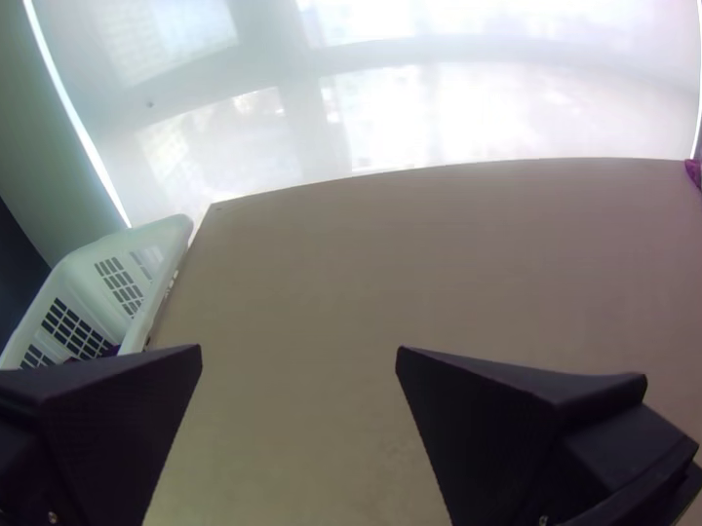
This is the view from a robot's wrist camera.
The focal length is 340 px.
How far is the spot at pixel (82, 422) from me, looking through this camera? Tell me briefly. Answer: The spot at pixel (82, 422) has a depth from the camera of 41 mm.
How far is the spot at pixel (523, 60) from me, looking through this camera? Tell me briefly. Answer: The spot at pixel (523, 60) has a depth from the camera of 605 mm.
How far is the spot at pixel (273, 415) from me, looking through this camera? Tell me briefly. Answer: The spot at pixel (273, 415) has a depth from the camera of 265 mm.
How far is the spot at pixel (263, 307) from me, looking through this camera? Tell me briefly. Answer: The spot at pixel (263, 307) has a depth from the camera of 362 mm.
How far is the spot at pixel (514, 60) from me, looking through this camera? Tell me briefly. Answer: The spot at pixel (514, 60) has a depth from the camera of 605 mm.
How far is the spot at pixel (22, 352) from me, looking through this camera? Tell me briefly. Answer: The spot at pixel (22, 352) has a depth from the camera of 394 mm.
